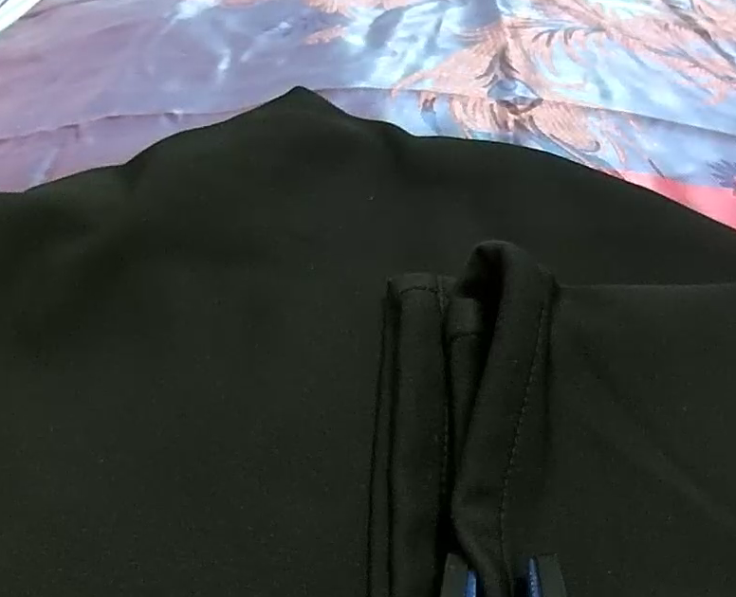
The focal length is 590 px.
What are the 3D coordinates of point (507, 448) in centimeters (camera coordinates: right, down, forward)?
(3.1, 3.3, 12.2)

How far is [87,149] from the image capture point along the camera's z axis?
268 mm

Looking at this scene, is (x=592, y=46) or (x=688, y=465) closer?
(x=688, y=465)

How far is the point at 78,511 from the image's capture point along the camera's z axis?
12.4cm

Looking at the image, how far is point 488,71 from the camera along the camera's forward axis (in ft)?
1.035

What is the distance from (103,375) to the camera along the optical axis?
15.0 centimetres

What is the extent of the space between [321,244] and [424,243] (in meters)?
0.031

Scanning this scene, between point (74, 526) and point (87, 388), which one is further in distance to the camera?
point (87, 388)

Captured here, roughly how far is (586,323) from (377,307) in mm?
57

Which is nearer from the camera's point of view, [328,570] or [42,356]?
[328,570]

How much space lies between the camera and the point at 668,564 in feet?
0.344

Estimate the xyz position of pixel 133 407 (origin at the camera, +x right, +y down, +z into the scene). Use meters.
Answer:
(-0.062, 0.025, 0.143)

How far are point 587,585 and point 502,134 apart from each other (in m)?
0.213

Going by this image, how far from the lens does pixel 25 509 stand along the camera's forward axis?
12.4 cm

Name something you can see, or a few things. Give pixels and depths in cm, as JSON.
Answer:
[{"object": "satin bedspread", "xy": [499, 17], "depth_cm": 38.2}]

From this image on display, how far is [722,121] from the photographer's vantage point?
0.295 metres

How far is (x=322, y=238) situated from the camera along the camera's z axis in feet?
0.591

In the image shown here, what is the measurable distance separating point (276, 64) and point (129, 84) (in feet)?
0.290
